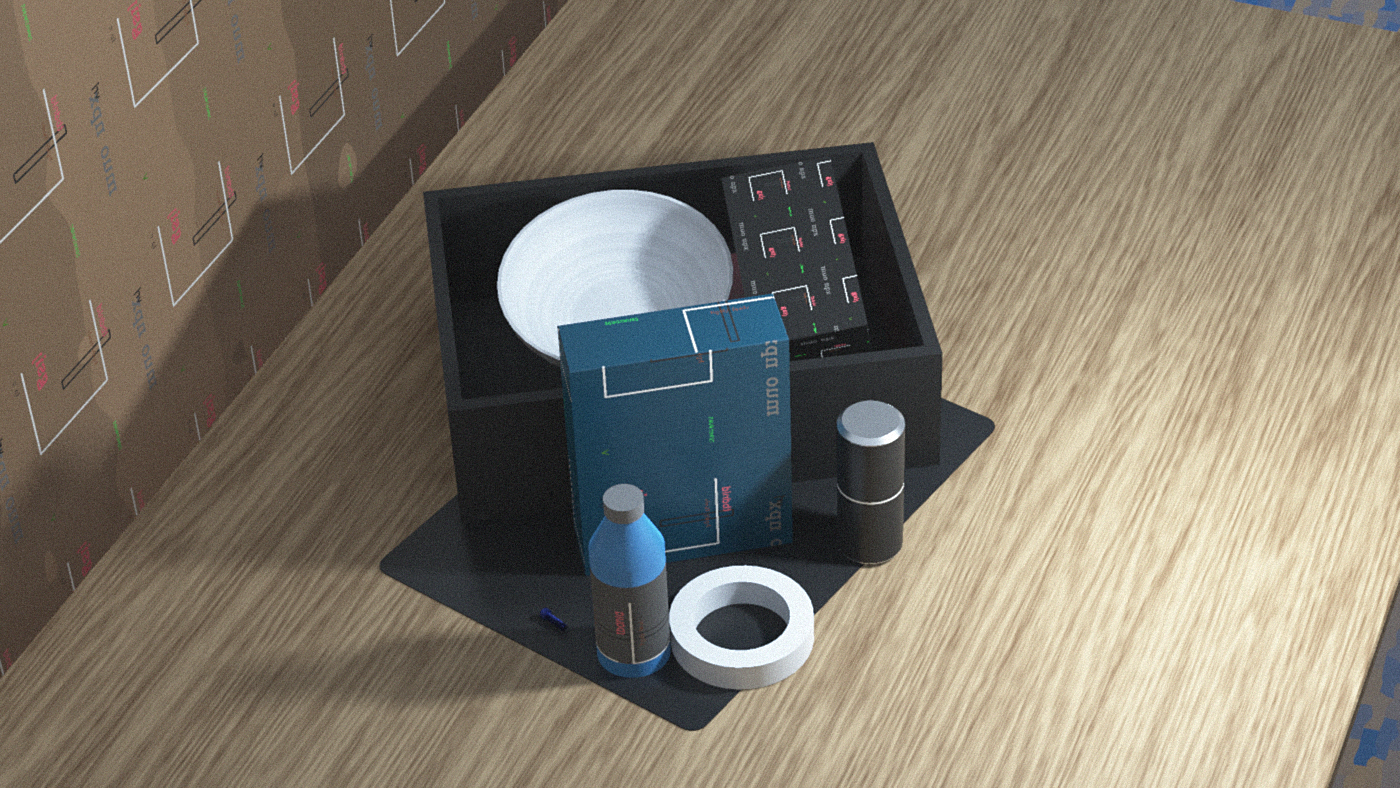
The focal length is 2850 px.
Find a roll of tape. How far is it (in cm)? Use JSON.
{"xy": [741, 662], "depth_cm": 217.4}
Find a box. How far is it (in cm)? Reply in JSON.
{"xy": [683, 423], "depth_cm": 220.4}
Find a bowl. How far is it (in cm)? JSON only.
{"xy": [609, 264], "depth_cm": 244.0}
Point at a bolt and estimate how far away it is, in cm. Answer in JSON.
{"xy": [552, 619], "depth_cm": 224.1}
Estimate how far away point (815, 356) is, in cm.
233.0
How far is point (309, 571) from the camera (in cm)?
230.5
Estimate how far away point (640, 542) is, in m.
2.12
